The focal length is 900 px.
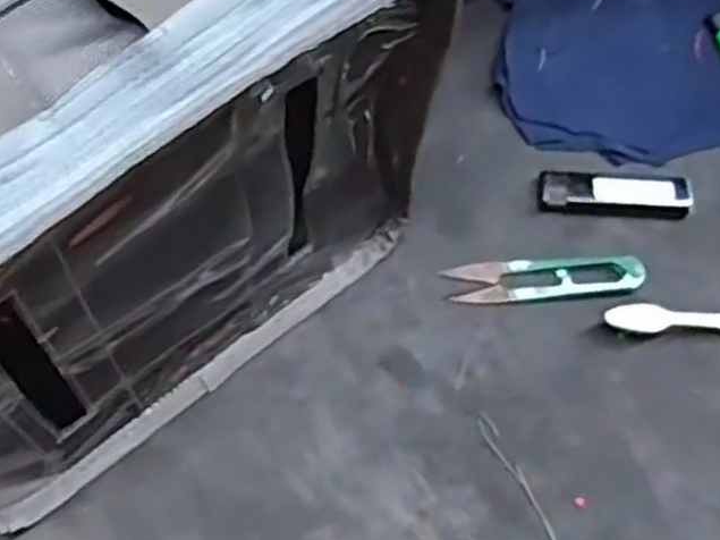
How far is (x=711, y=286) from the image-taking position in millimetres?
513

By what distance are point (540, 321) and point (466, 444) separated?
7.7cm

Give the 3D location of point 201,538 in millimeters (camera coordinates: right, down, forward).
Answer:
(-77, 129, 427)

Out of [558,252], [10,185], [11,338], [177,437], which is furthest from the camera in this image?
[558,252]

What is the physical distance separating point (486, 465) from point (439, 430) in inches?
1.10

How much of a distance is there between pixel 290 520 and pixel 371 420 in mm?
65

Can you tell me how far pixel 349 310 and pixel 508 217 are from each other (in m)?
0.104

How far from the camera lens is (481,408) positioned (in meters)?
0.469

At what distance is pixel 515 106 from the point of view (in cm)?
54.1

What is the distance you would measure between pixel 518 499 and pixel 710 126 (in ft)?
0.820

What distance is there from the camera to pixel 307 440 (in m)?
0.454

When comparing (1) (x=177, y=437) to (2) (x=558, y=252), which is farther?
(2) (x=558, y=252)

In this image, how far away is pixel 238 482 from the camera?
1.448 feet

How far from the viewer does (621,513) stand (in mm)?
455

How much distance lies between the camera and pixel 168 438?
0.446m

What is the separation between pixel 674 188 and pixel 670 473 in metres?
0.154

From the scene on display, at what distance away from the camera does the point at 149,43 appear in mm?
272

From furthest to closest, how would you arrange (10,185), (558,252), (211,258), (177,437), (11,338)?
(558,252) > (177,437) > (211,258) > (11,338) > (10,185)

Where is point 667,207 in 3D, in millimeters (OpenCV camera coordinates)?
(164, -34, 518)

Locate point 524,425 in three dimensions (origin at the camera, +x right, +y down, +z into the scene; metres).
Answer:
(0.080, 0.078, 0.468)

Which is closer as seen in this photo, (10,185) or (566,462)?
(10,185)

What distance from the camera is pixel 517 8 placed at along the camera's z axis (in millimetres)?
562
